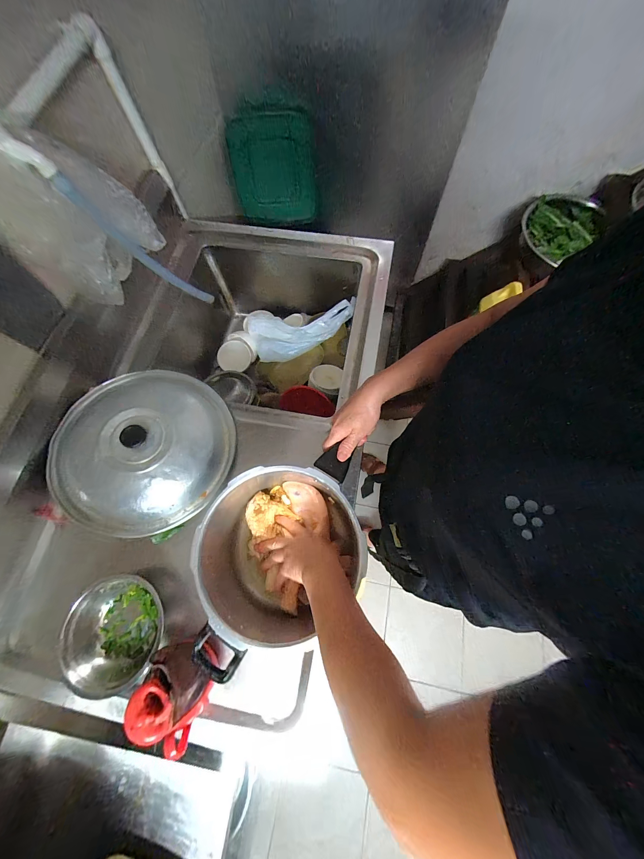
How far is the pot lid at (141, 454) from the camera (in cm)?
54.9
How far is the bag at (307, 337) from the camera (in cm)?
87.9
